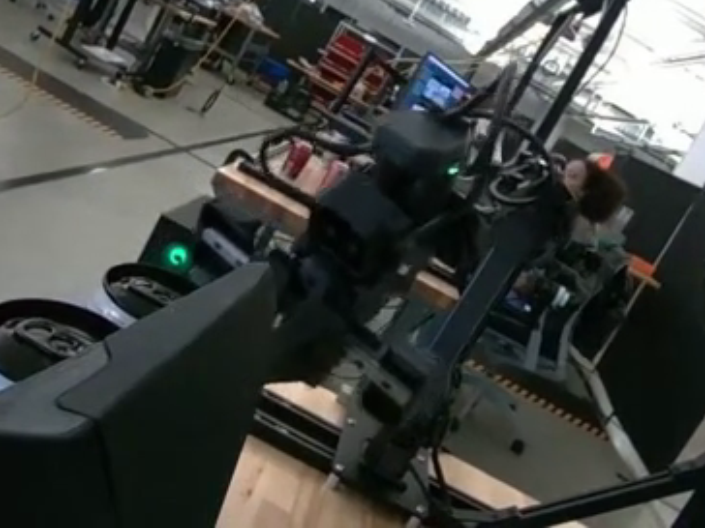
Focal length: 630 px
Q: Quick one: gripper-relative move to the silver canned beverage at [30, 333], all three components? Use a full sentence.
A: My fingers reach the silver canned beverage at [30, 333] once I move 5.8 inches left, 2.6 inches down and 3.4 inches forward.
